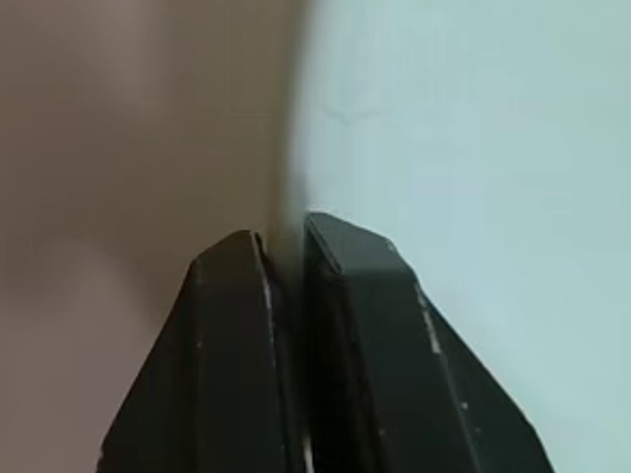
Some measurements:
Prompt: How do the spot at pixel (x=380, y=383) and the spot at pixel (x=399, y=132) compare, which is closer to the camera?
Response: The spot at pixel (x=380, y=383), I think.

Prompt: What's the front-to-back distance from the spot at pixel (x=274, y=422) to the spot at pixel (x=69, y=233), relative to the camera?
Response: Something like 36 mm.

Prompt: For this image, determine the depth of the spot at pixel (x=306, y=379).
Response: Depth: 80 mm.

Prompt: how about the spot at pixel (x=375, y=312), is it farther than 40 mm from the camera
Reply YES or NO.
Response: YES.

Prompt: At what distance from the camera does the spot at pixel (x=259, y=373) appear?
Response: Maybe 69 mm.

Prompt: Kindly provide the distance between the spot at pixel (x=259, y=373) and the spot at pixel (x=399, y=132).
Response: About 47 mm, straight-line.

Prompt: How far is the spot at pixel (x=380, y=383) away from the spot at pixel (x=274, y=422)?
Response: Approximately 9 mm.

